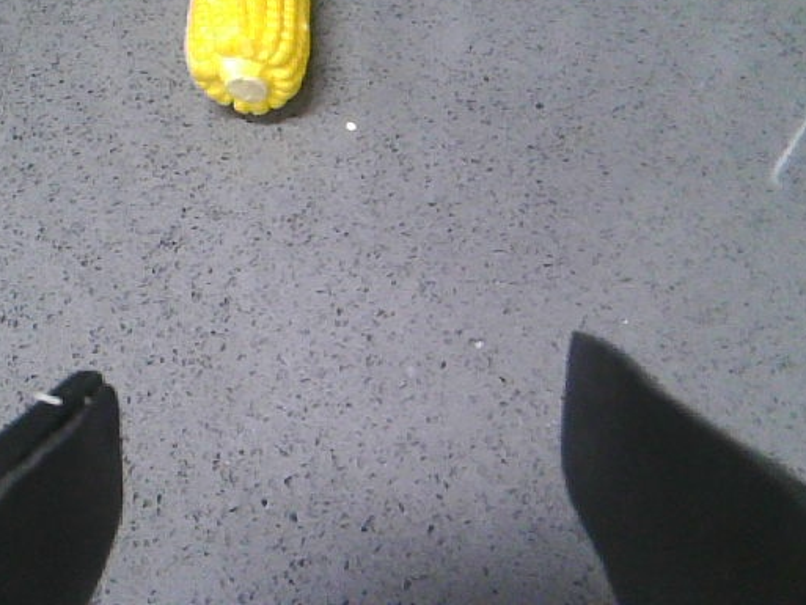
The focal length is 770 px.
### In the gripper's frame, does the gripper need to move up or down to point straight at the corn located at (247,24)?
Move up.

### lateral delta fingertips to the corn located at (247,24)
About 3.8cm to the left.

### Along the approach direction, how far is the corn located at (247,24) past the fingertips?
I'd say 21.3cm.

